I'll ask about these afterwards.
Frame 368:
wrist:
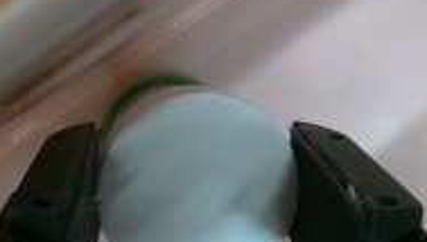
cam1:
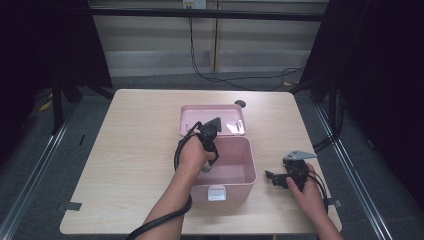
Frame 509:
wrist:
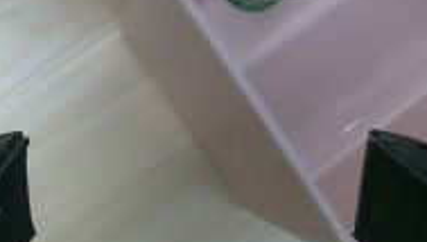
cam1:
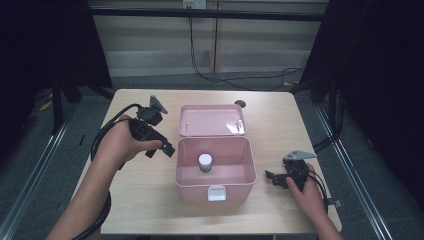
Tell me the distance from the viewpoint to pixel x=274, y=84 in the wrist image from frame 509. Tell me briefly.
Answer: The camera is 289 mm from pixel x=274, y=84 in the wrist image from frame 509.
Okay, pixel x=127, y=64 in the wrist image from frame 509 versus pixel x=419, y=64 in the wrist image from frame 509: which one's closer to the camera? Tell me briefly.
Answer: Pixel x=127, y=64 in the wrist image from frame 509 is closest.
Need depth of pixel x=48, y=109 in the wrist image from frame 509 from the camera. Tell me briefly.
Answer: About 253 mm from the camera.
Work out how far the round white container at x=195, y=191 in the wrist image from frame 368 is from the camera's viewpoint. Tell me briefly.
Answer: Roughly 93 mm.
